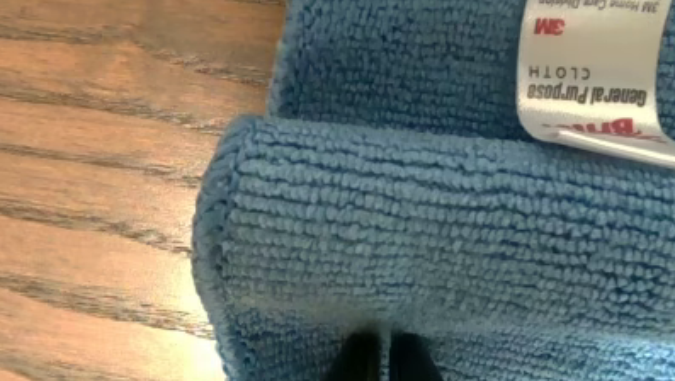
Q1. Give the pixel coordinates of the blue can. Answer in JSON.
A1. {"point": null}

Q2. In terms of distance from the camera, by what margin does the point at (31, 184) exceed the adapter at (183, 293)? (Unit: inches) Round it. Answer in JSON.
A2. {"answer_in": null}

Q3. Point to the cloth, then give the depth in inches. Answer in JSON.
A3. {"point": [544, 320], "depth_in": 3}

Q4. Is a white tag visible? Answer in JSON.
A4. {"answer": true}

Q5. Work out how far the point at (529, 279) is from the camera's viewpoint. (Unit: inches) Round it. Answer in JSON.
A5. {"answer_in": 3}

